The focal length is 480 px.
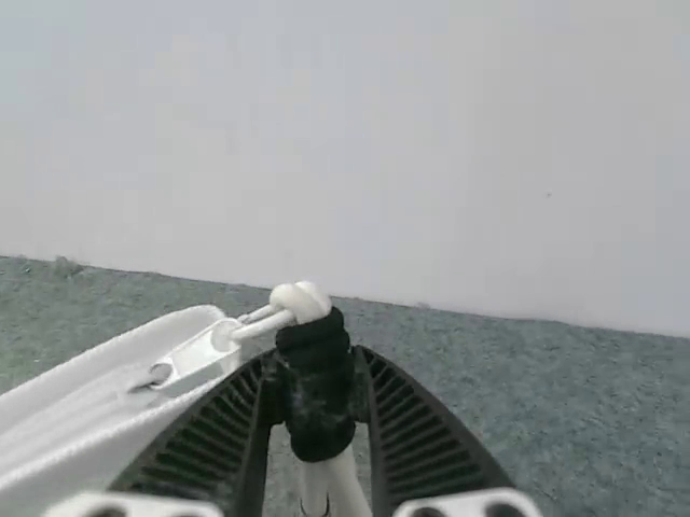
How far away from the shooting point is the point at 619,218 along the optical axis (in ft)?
1.385

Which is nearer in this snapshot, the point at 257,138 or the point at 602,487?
the point at 602,487

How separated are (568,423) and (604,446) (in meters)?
0.027

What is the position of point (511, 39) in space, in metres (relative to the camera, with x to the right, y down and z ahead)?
(0.121, -0.170, 0.377)

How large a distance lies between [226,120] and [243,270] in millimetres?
169

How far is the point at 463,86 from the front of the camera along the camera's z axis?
404 mm

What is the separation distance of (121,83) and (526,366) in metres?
0.455

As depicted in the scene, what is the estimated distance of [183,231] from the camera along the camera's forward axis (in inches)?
21.21

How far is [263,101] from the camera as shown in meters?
0.449

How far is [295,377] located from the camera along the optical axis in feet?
0.375

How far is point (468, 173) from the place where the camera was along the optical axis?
1.435ft

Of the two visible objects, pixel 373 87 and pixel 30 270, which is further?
pixel 30 270

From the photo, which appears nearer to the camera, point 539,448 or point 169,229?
point 539,448

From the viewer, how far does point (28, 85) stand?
0.487 metres

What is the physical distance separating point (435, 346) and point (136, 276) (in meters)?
0.354

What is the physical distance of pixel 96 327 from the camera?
48.8 cm

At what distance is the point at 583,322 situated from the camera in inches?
18.75

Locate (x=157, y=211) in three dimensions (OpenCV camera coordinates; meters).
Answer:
(-0.215, -0.052, 0.533)

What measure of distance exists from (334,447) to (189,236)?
1.529 ft

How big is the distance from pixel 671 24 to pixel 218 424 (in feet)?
1.348

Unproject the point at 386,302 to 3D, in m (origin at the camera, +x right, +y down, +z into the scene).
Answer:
(0.034, 0.046, 0.516)
